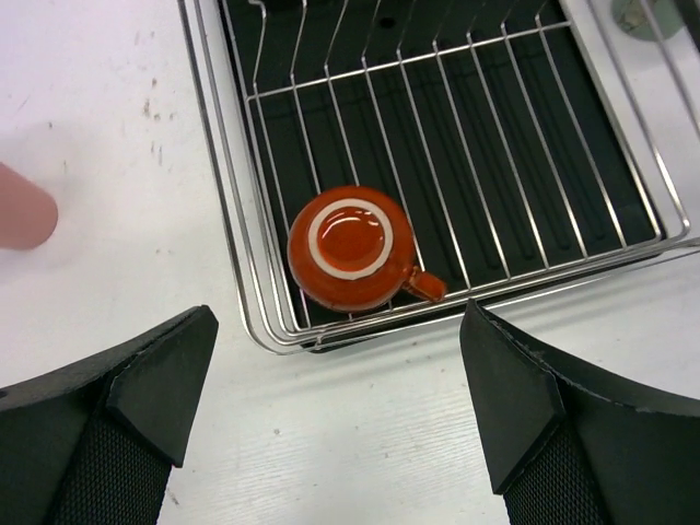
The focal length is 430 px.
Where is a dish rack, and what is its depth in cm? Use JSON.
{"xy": [467, 109], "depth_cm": 37.2}
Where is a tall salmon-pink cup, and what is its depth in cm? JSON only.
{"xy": [27, 208], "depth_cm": 34.7}
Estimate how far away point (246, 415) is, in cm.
35.0
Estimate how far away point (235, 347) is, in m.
0.361
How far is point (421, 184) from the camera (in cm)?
35.6
